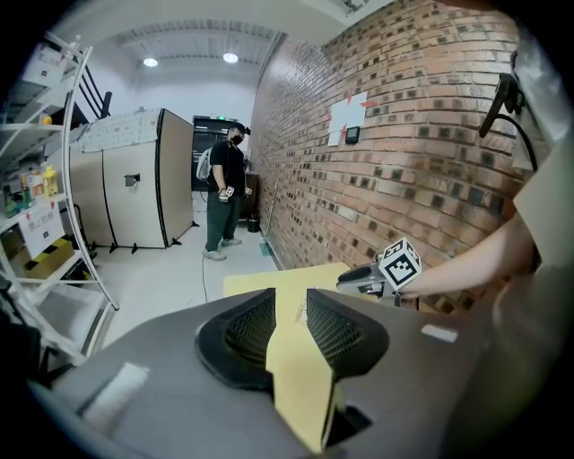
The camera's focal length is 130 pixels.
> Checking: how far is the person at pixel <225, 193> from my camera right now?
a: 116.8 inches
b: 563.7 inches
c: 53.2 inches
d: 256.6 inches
c
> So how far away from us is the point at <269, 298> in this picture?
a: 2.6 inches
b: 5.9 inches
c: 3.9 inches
c
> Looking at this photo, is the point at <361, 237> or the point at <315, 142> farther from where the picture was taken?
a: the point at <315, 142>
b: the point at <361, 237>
a
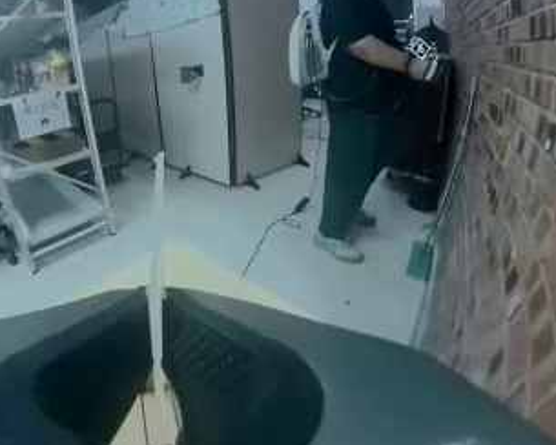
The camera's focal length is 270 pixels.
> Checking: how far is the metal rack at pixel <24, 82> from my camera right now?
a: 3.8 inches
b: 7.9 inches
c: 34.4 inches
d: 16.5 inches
c
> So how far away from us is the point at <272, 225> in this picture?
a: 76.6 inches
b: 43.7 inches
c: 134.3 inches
a
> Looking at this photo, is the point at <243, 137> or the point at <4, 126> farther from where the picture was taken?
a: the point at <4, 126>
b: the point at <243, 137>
b
